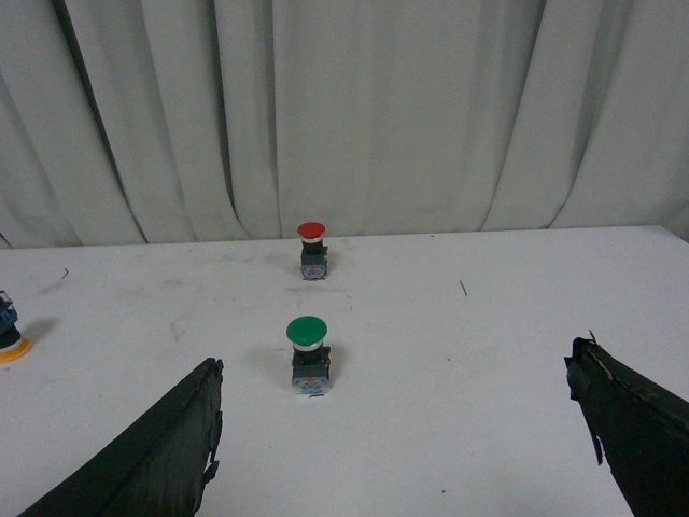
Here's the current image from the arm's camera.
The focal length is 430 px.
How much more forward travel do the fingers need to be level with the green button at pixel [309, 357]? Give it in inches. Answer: about 8.9 inches
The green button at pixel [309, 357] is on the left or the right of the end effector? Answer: left
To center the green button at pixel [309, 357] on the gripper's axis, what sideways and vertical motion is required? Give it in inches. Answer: left 1.7 inches; down 8.1 inches
